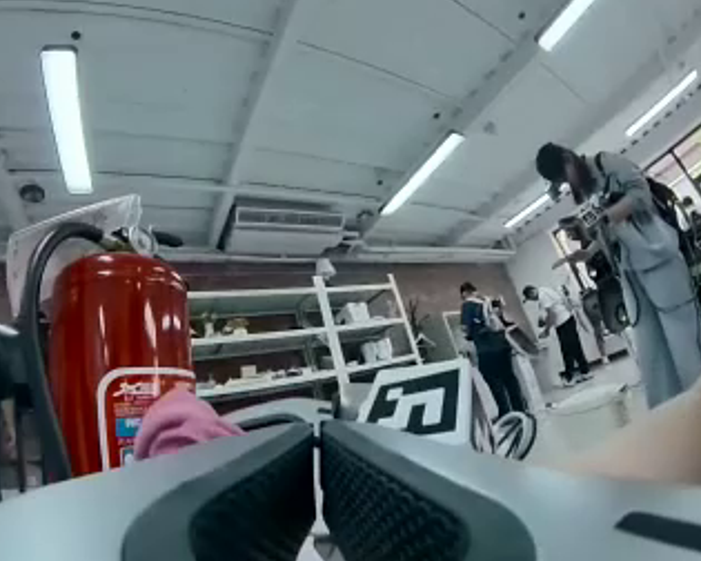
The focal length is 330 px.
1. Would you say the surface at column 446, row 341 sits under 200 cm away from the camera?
No
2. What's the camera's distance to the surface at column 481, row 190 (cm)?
484.0
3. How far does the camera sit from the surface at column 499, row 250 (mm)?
6127
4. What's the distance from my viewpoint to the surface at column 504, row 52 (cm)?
260.4
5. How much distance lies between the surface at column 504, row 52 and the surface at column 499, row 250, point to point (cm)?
407.6
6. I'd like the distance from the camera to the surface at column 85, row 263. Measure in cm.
24.1
